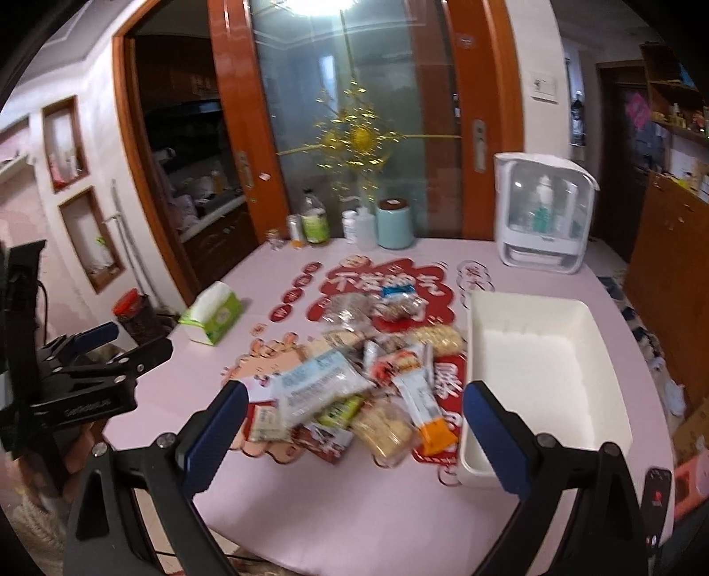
Measured from the camera, the closer of the point at (x=458, y=173) and the point at (x=565, y=414) is the point at (x=565, y=414).
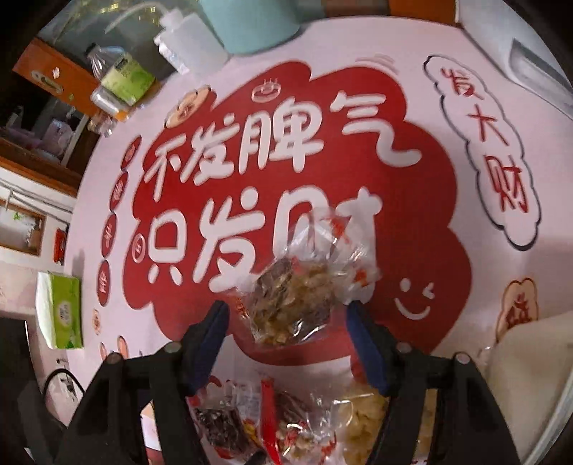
Measured from the camera, the closer of the point at (x=229, y=120) and the point at (x=151, y=159) is the point at (x=229, y=120).
